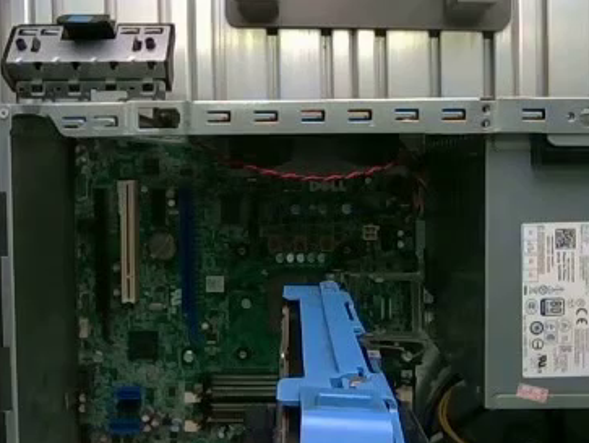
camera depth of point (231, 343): 46.7cm.
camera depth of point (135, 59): 33.5cm.
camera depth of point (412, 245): 46.0cm.
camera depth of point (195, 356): 46.7cm.
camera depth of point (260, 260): 46.2cm.
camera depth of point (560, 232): 31.8cm.
